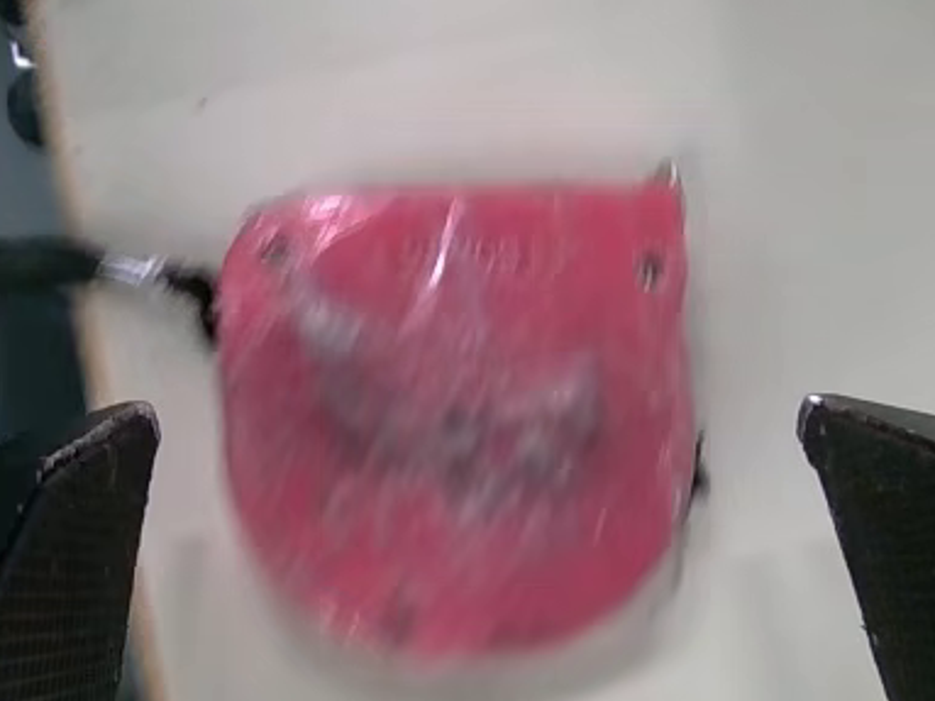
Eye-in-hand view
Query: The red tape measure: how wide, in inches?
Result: Around 2.2 inches.
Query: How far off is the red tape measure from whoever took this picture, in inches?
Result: Around 4.3 inches.
